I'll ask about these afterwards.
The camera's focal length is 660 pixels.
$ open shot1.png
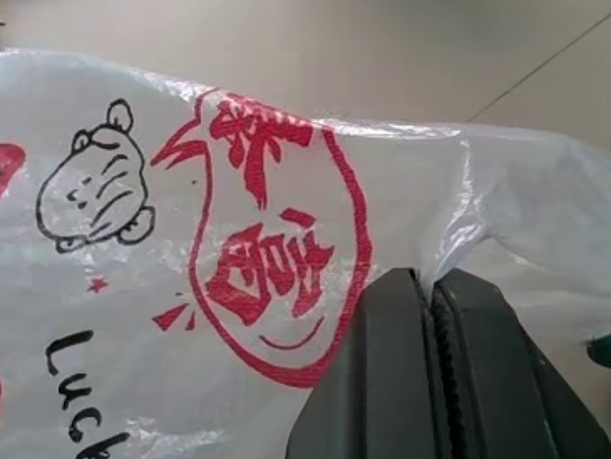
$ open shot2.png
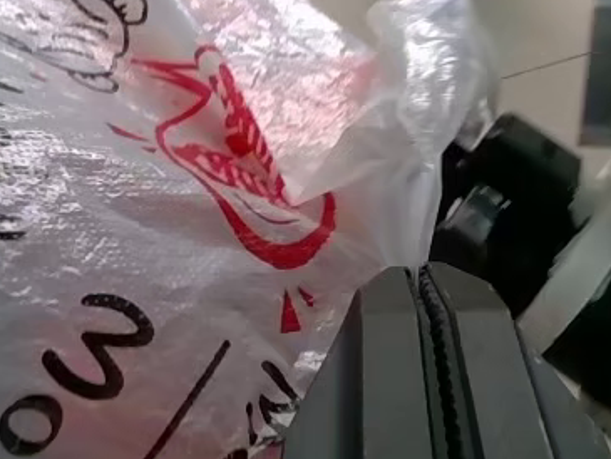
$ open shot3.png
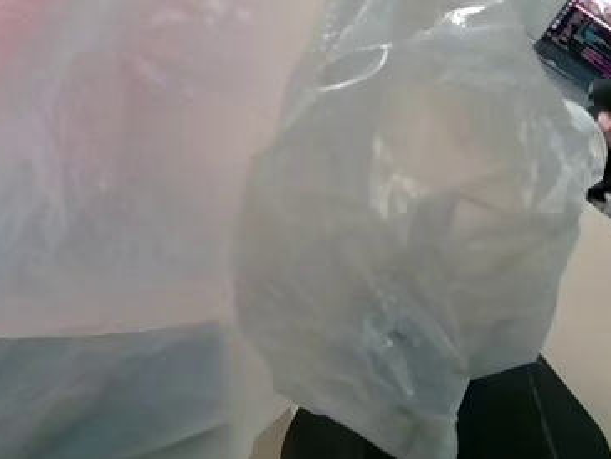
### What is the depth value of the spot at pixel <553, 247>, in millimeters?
66

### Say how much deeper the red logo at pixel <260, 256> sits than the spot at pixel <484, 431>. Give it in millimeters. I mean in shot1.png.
76

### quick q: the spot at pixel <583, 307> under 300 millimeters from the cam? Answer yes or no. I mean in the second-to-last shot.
yes

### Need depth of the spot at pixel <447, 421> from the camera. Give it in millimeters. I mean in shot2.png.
65

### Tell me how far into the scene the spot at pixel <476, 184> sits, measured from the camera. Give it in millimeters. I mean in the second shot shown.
165

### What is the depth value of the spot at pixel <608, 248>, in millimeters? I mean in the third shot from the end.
114

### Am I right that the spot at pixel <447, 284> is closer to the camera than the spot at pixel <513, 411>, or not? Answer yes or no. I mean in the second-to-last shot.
no

